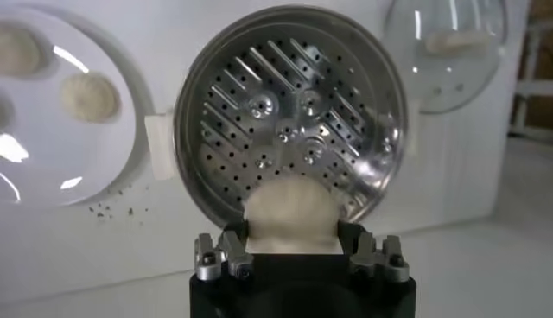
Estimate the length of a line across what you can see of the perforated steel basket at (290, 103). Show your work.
Physical span ~ 28.6 cm
Edge pixels: (175, 119), (405, 110)
Span in pixels = sqrt((405 - 175)**2 + (119 - 110)**2) = 230 px
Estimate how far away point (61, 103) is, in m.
0.474
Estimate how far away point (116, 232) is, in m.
0.555
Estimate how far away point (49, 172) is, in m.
0.502
